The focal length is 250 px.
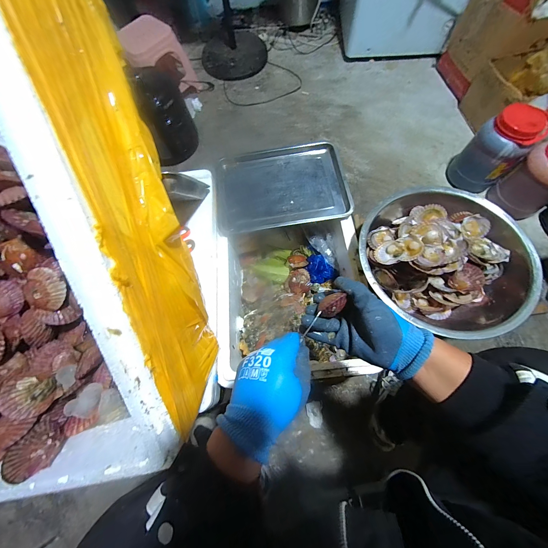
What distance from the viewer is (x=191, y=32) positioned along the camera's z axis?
154.9 centimetres

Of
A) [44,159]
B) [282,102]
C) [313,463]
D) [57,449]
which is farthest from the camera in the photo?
[282,102]

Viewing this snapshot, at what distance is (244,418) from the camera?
27.4cm

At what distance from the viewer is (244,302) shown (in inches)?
32.95

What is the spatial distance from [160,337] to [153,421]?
0.330 ft

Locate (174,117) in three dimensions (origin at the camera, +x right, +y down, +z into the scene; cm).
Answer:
(-42.0, -66.2, 104.0)

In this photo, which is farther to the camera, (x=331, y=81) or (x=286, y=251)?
(x=331, y=81)

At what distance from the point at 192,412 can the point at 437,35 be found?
1957mm

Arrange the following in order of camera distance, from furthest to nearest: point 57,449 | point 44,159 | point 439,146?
point 439,146, point 57,449, point 44,159

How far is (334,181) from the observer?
2.475 ft

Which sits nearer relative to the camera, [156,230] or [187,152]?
[156,230]

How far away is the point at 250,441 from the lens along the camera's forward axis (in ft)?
0.85

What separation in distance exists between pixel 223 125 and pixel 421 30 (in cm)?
113.0

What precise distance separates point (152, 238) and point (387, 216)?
24.43 inches

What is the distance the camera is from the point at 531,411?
0.807ft

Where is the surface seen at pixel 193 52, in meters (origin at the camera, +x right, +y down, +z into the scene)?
(-0.483, -1.331, 1.477)

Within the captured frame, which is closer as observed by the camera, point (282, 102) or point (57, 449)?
point (57, 449)

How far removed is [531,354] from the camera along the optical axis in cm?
36.2

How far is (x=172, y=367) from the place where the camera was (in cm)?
34.0

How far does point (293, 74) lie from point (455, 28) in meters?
0.79

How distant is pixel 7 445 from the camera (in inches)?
13.81

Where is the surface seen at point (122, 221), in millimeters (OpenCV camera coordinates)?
(-186, -64, 303)

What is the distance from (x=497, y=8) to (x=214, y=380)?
1696 mm
